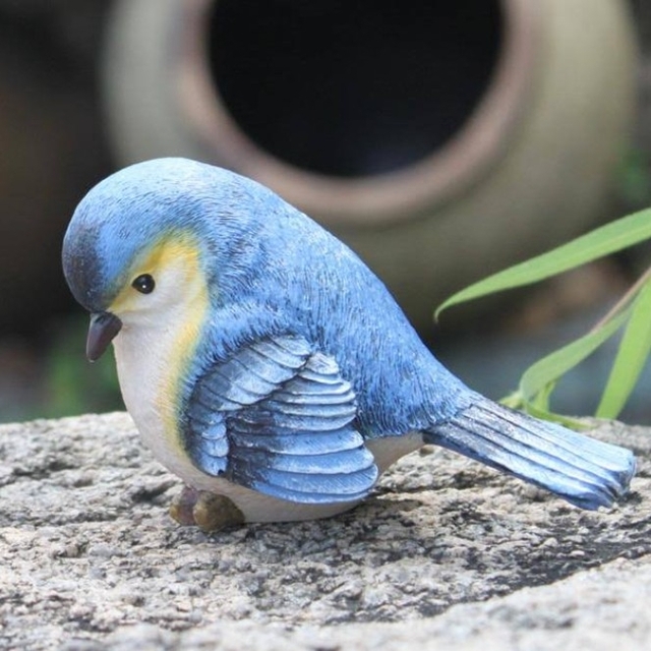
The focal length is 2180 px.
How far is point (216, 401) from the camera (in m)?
0.508
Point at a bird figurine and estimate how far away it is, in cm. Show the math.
Position in the image: (282, 357)
Endpoints: (66, 235), (595, 508)
Apparent size = sqrt((595 - 66)**2 + (508 - 235)**2) = 595 px
Actual size ~ 14.0 cm
Depth = focal length * actual size / apparent size = 2180 * 14.0 / 595 = 51.3 cm
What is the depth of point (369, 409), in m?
0.515
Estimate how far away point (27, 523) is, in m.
0.562
